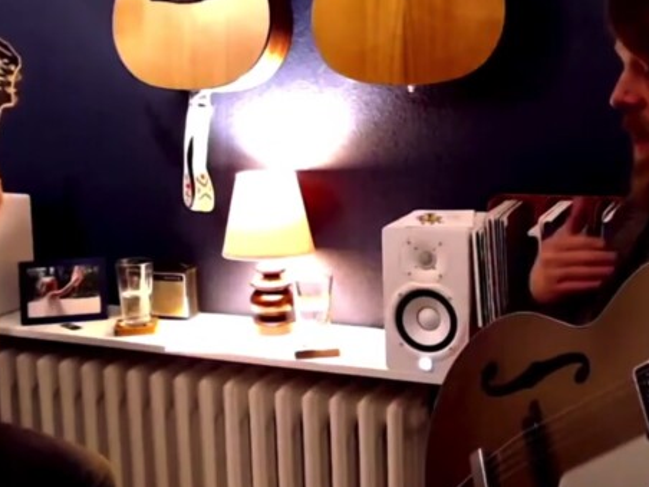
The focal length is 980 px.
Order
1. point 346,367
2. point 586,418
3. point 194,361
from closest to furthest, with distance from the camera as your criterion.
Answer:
point 586,418
point 346,367
point 194,361

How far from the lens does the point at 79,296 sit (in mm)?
2279

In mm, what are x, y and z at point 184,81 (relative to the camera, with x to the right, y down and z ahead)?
(-291, -337, 2035)

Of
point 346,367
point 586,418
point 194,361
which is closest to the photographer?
point 586,418

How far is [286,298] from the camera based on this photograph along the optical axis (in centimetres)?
213

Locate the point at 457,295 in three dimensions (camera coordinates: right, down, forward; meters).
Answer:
(0.23, 0.09, 1.73)

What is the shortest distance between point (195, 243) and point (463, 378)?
1.06 metres

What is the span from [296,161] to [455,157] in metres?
0.38

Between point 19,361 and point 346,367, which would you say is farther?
point 19,361

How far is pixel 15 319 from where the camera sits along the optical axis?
2309 mm

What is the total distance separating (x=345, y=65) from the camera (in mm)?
1858

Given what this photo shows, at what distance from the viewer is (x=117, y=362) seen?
2.30m

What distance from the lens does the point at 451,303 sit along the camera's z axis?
174cm

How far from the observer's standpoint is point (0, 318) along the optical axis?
2315 millimetres

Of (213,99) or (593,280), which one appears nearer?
(593,280)

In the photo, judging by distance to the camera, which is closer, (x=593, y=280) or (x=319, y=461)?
(x=593, y=280)

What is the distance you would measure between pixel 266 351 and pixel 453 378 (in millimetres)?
652

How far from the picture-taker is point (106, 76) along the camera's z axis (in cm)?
235

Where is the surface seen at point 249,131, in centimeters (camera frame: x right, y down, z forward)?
(-17, -25, 222)

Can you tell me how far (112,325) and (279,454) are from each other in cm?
50

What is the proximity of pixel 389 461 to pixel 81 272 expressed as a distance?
843 mm

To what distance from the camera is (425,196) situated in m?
2.05

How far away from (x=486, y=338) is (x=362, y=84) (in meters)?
0.83
